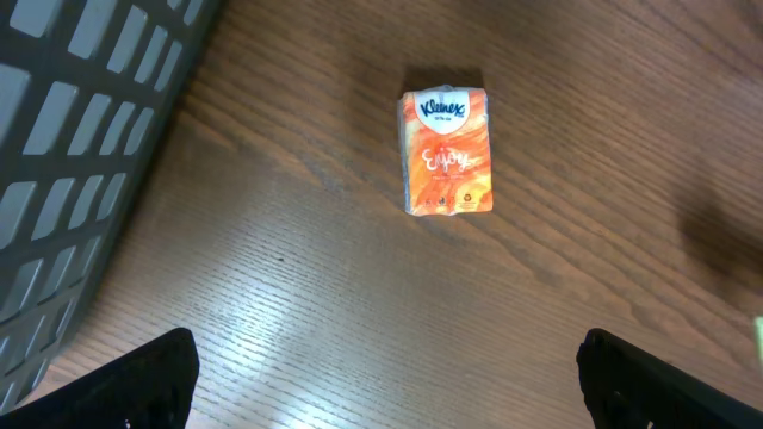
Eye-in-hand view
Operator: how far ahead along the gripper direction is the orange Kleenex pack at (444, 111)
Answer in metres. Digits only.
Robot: 0.162
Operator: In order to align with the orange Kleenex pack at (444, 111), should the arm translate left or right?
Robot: right
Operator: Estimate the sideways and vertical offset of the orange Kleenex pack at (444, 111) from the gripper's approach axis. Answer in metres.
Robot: right: 0.036 / up: 0.027
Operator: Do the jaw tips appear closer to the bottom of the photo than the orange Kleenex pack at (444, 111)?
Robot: yes
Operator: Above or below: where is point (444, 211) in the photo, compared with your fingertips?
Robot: above
